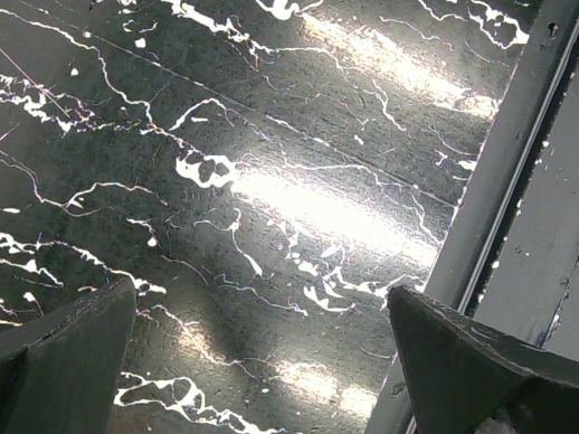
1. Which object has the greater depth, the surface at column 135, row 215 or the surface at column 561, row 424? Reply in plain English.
That's the surface at column 135, row 215.
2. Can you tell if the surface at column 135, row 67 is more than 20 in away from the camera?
Nope.
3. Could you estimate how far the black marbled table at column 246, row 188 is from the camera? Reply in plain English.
Its depth is about 12.1 in.
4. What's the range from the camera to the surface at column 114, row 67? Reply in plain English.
Maybe 11.6 in.
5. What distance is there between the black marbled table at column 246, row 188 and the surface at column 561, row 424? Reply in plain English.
They're about 10.2 in apart.
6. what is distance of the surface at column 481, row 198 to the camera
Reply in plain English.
It's about 13.3 in away.
